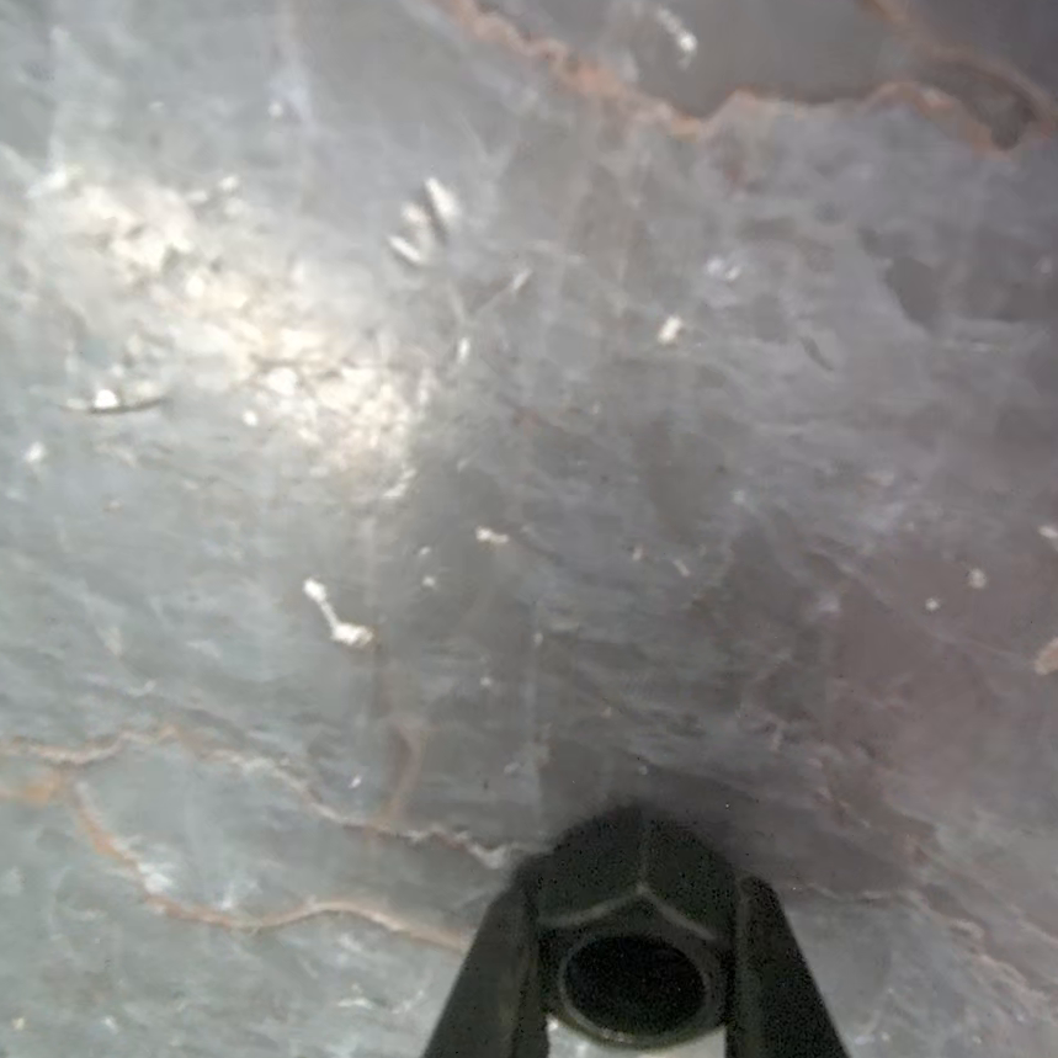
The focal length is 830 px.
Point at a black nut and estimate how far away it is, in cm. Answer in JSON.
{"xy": [636, 887], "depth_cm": 8.6}
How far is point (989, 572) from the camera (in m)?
0.08
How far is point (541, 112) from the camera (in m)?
0.07
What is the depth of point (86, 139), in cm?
6.8
